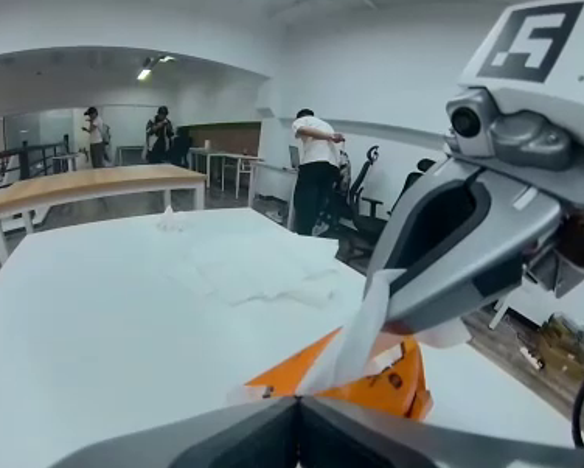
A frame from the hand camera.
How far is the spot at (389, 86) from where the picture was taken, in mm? 2315 mm
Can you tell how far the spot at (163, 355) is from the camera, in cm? 17.9 cm
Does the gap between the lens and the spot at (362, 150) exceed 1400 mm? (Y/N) Y
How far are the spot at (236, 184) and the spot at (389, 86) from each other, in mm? 2620 mm
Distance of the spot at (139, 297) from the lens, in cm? 24.9 cm
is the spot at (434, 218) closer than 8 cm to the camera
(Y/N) N
